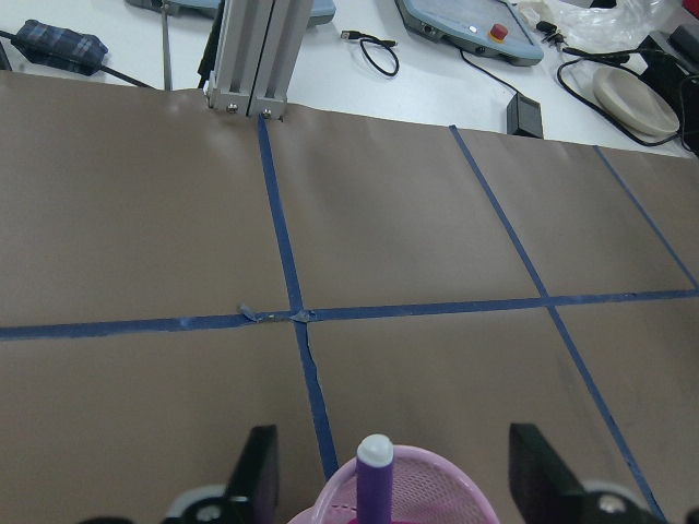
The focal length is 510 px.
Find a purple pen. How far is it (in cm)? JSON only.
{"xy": [375, 452], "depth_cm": 20.2}
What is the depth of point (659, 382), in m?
0.460
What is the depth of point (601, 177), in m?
0.649
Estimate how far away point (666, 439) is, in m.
0.423
